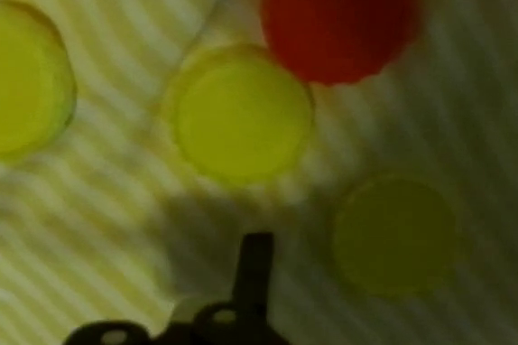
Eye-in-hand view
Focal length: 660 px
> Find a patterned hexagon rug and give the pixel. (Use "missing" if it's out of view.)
missing
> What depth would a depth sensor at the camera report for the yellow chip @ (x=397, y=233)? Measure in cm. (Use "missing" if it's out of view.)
15.8
